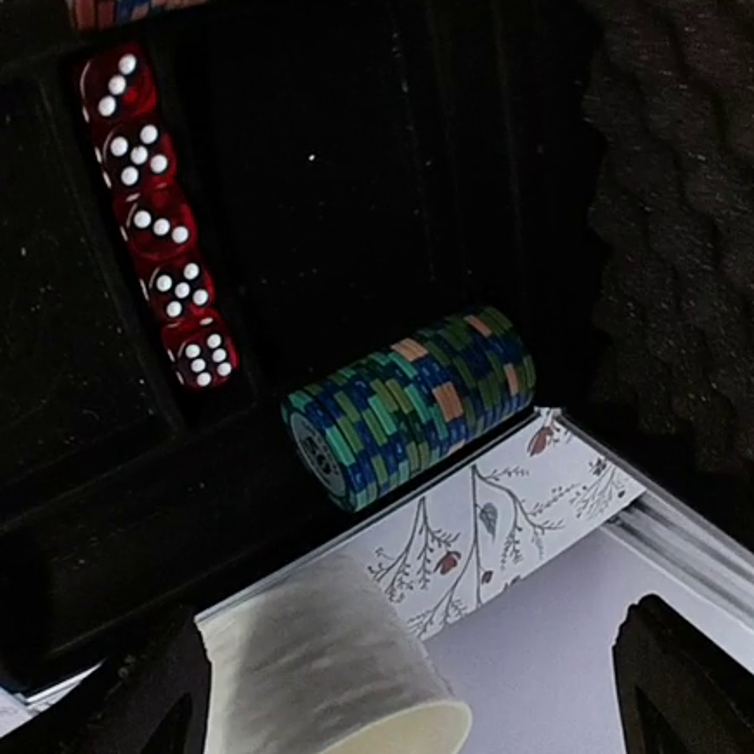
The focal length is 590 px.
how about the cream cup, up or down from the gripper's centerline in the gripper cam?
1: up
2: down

2

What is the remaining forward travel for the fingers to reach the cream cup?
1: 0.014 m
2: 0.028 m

2

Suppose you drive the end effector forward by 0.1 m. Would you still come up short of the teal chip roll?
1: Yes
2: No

2

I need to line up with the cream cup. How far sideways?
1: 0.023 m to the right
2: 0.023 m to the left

2

